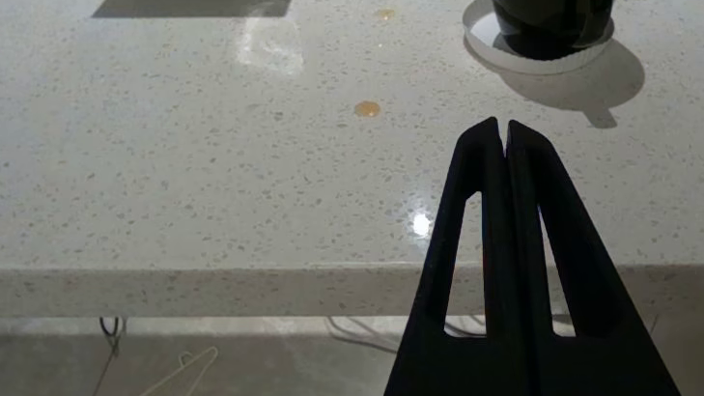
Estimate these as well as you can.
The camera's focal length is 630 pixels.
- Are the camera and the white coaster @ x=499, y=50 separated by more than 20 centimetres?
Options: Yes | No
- Yes
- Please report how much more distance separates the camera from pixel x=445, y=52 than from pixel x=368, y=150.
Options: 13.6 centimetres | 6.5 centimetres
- 6.5 centimetres
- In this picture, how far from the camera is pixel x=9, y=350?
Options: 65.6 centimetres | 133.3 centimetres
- 133.3 centimetres
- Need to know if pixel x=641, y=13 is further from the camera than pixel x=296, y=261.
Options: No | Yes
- Yes
